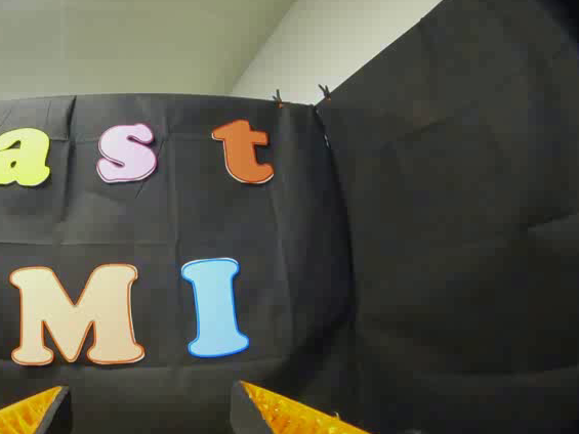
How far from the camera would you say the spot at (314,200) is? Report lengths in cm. 109.4 cm.
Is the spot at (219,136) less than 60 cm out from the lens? No.
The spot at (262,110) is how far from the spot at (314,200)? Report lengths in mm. 460 mm.
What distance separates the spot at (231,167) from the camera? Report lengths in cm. 105.5 cm.
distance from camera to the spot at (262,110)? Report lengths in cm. 126.0 cm.
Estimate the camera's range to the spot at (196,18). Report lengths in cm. 187.3 cm.
